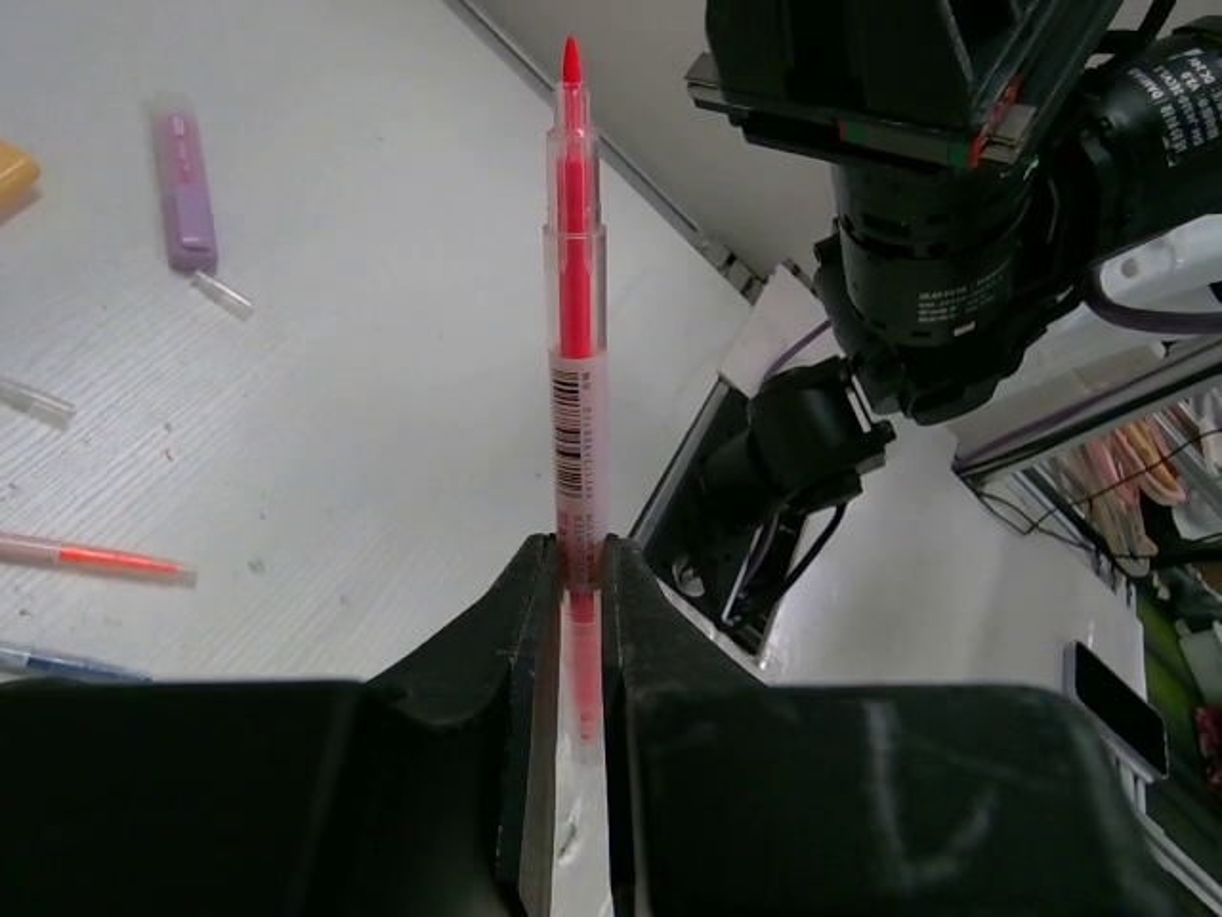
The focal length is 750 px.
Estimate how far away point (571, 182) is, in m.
0.11
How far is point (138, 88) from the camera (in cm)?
43.5
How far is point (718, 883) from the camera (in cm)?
2.9
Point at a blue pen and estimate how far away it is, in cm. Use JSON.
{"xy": [20, 658], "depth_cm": 29.9}
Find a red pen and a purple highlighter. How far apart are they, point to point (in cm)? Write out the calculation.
Red pen: at (575, 234), depth ≈ 11.7 cm
Purple highlighter: at (193, 253), depth ≈ 40.3 cm
Gap in the image plane ≈ 23.8 cm
Depth gap = 40.3 - 11.7 = 28.6 cm
Straight-line distance = √(gap in the image plane² + depth gap²) = √(23.8² + 28.6²) = 37.2 cm
